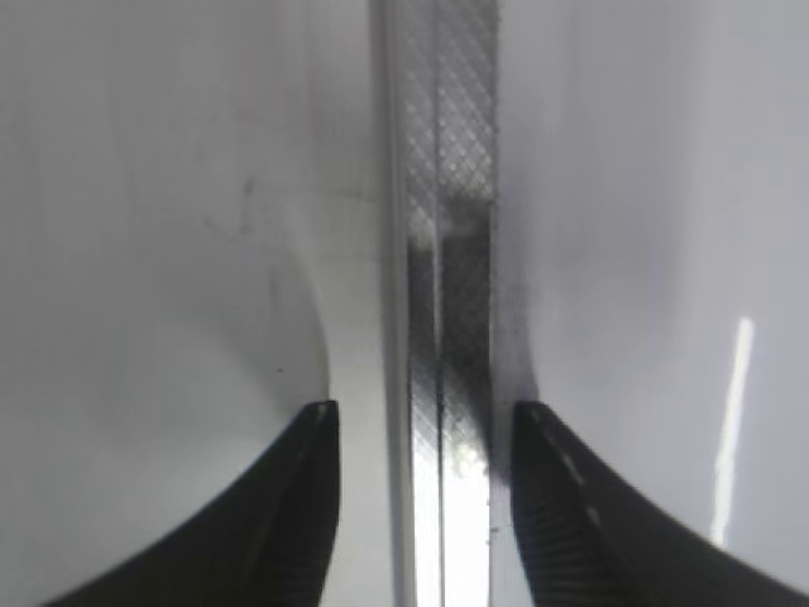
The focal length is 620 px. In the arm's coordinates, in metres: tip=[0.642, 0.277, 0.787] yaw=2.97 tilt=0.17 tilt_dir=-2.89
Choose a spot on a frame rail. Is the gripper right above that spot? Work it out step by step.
Frame rail: at (445, 253)
Going straight down, the gripper lands at: (415, 442)
Offset right in the image ≈ 0.005 m
Offset up in the image ≈ 0.037 m
Image right, in the arm's axes = (cos(yaw), sin(yaw)) = (cos(2.97), sin(2.97)) = (-0.985, 0.171)
Image up, in the arm's axes = (-sin(yaw), cos(yaw)) = (-0.171, -0.985)
Move = offset right · image right + offset up · image up = 0.005 · (-0.985, 0.171) + 0.037 · (-0.171, -0.985) = (-0.011, -0.036) m
New position = tip + move = (0.642, 0.277) + (-0.011, -0.036) = (0.631, 0.241) m
Distance to move = √((-0.011)² + (-0.036)²) = 0.038 m
Lined up (within 0.02 m)? 0.038 ≥ 0.02, so no
